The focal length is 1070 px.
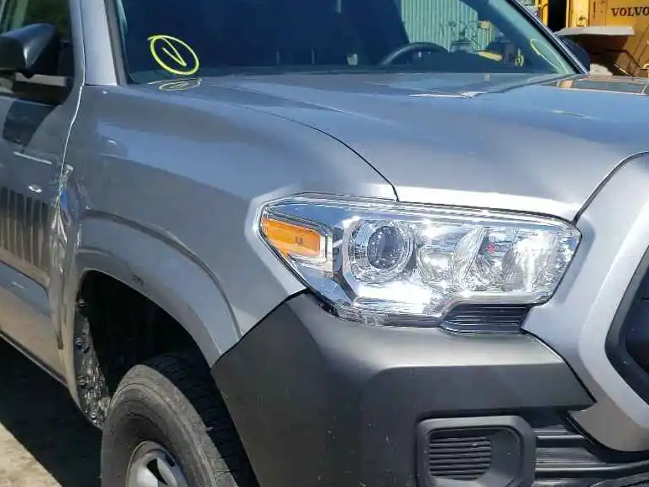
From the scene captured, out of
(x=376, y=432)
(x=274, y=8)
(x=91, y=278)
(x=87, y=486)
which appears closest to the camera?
(x=376, y=432)

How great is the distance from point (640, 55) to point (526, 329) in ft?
40.7

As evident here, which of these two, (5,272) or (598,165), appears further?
(5,272)

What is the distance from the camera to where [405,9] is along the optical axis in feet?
12.6

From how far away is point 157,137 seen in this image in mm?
2679

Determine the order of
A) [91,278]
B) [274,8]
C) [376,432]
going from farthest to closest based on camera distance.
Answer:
1. [274,8]
2. [91,278]
3. [376,432]

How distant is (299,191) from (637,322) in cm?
70

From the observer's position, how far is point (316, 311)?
2011 mm

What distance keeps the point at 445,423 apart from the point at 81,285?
1.36 metres

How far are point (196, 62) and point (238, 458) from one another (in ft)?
4.41

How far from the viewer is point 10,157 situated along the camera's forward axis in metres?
3.57

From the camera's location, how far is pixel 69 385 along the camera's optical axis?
324 cm

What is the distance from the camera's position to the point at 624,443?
198cm

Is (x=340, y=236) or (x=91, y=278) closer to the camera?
(x=340, y=236)

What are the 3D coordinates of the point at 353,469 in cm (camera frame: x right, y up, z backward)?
(5, -41, -195)

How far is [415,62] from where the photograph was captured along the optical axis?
11.8ft

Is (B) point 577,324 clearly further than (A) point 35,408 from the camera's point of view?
No

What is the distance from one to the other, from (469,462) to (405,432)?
0.14 meters

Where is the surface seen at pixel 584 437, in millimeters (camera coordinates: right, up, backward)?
(491, -366, -1981)

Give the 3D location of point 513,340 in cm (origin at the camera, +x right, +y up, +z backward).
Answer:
(35, -18, -196)

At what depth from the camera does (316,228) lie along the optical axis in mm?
2077

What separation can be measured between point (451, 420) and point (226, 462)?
2.00 feet

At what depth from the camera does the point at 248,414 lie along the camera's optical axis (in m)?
2.12
